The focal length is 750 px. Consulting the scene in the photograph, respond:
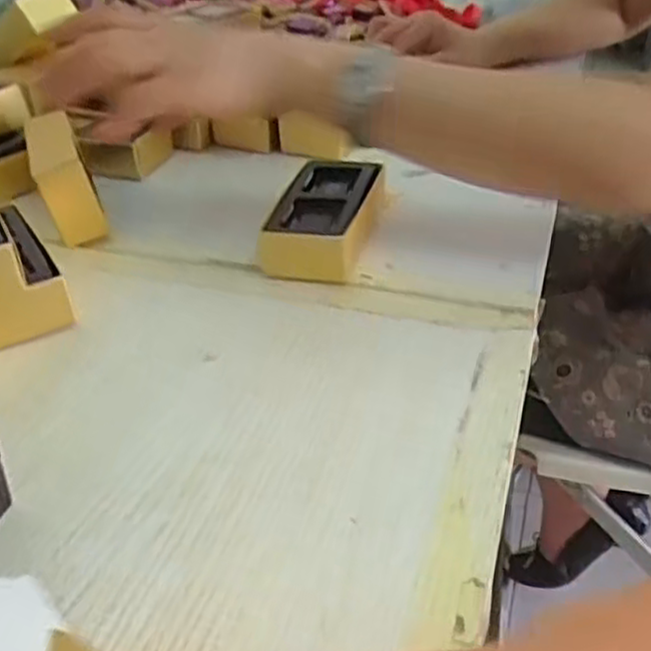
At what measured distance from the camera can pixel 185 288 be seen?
1.504 ft

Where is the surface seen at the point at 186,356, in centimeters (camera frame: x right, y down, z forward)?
(-7.5, 1.7, 40.5)

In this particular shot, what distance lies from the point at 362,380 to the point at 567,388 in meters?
0.409

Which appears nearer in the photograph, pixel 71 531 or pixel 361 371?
pixel 71 531

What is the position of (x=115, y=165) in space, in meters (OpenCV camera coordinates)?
(-0.166, -0.127, 0.592)

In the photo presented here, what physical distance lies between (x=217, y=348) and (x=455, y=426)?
5.37 inches

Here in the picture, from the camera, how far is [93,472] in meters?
0.338

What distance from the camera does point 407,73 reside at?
0.429 meters

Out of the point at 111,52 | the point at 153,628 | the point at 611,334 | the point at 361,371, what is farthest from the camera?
the point at 611,334

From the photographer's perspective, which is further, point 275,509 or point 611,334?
point 611,334

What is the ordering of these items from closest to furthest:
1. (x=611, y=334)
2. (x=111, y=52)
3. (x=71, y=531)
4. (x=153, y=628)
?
1. (x=153, y=628)
2. (x=71, y=531)
3. (x=111, y=52)
4. (x=611, y=334)

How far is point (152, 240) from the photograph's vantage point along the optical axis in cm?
50.7

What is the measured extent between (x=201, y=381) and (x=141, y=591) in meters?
0.127

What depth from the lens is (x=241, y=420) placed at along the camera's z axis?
358 mm

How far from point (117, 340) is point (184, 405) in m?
0.075

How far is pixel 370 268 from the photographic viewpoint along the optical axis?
46.0 centimetres

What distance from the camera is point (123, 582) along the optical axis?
28.5 cm

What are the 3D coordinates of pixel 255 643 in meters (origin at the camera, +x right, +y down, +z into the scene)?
(-0.025, 0.112, 0.264)

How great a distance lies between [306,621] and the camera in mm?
271

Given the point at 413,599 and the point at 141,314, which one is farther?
the point at 141,314

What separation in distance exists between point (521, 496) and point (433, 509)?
1.021 meters

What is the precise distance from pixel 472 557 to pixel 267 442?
0.107 meters

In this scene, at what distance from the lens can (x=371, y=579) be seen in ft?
0.931
